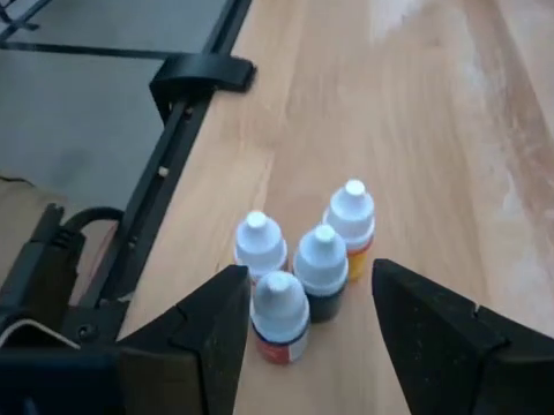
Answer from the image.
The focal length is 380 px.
**Who's farther from the camera here, the spot at pixel 191,32 or the spot at pixel 500,29?
1: the spot at pixel 191,32
2: the spot at pixel 500,29**
1

**how far away is the spot at pixel 358,134 from the camera in this shot
1: 19.8 cm
2: 9.9 cm
3: 5.0 cm
4: 2.5 cm**
1

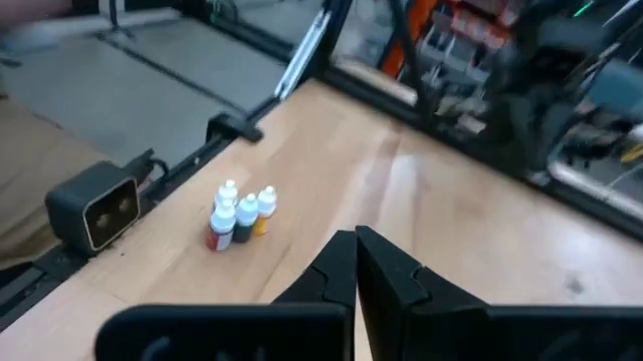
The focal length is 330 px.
**Who's farther from the camera here, the spot at pixel 354,298 or the spot at pixel 175,67?
1: the spot at pixel 175,67
2: the spot at pixel 354,298**
1

**how far away is the spot at pixel 257,136 from the camera in this shot
1: 38.3 cm
2: 64.2 cm**
1

